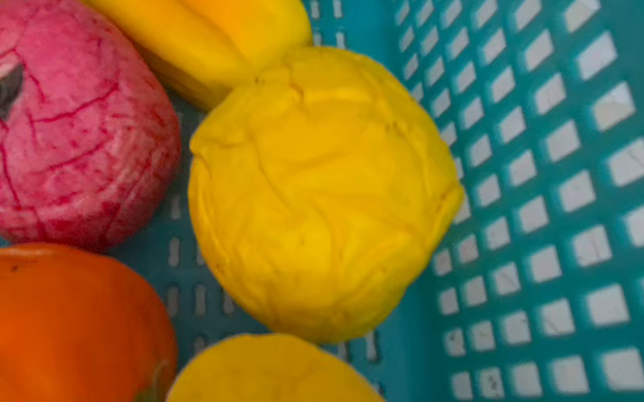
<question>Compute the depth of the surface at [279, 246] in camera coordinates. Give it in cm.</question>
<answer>10.9 centimeters.</answer>
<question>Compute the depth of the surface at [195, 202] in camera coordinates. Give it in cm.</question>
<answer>11.9 centimeters.</answer>
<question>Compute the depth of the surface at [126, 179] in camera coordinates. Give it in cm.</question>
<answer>13.4 centimeters.</answer>
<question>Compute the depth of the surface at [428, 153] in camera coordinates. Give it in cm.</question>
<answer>12.2 centimeters.</answer>
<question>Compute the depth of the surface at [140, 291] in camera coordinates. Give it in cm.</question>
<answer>12.4 centimeters.</answer>
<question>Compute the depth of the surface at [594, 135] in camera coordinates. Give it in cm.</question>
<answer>11.1 centimeters.</answer>
